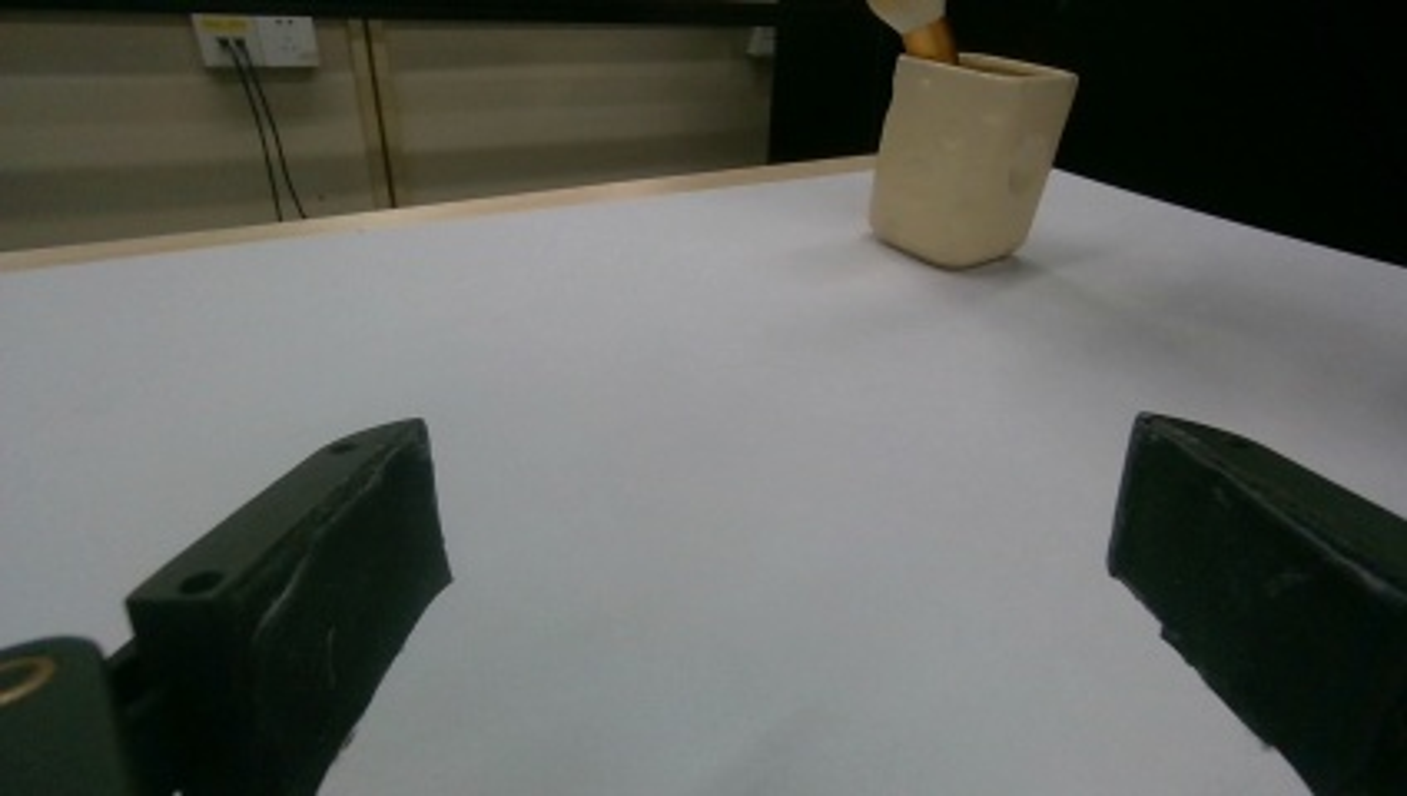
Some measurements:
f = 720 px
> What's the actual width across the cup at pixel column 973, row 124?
~9.8 centimeters.
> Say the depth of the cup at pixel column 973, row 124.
~38.3 centimeters.
